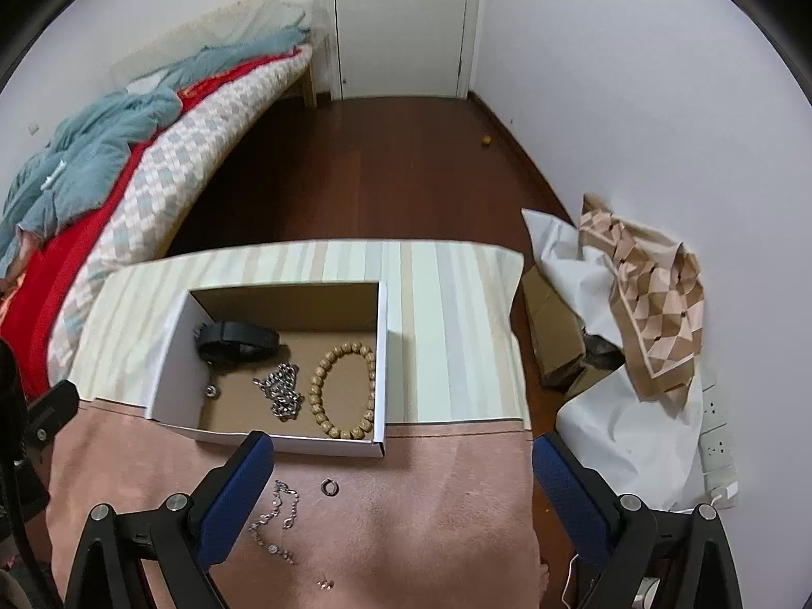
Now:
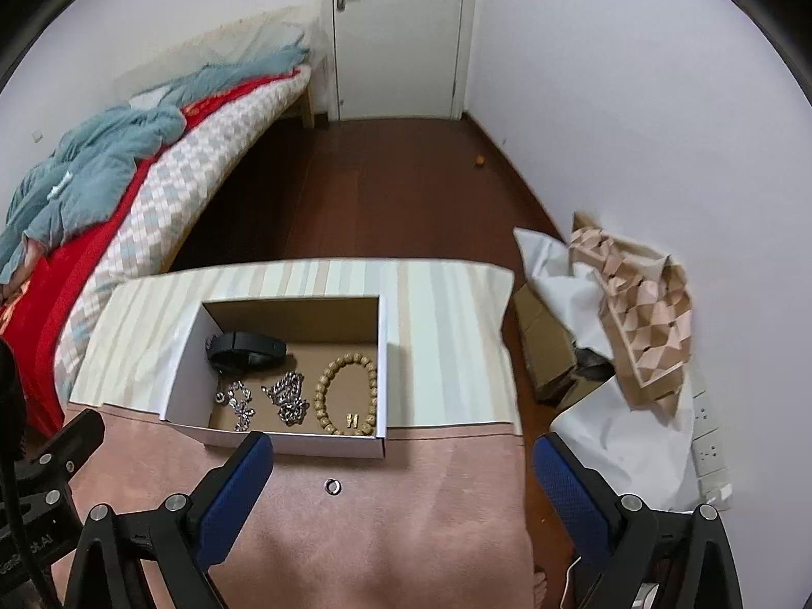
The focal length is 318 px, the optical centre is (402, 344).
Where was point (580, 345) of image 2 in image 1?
[589, 331]
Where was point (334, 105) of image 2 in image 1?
[336, 84]
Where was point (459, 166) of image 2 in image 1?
[465, 145]
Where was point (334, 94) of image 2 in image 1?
[336, 73]
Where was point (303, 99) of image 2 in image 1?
[304, 78]
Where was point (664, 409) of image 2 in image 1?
[673, 402]
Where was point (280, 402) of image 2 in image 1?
[273, 396]
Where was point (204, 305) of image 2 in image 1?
[192, 292]
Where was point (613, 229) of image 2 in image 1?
[624, 213]
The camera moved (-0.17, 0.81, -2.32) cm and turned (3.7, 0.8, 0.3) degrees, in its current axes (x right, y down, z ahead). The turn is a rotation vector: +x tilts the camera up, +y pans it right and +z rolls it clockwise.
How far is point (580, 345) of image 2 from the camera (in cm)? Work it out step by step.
Same point in image 1: (589, 331)
Lens distortion: too large to triangulate
Depth ~ 60.2 cm
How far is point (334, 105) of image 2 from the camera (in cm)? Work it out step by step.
Same point in image 1: (336, 84)
Lens distortion: too large to triangulate
Depth ~ 163.3 cm
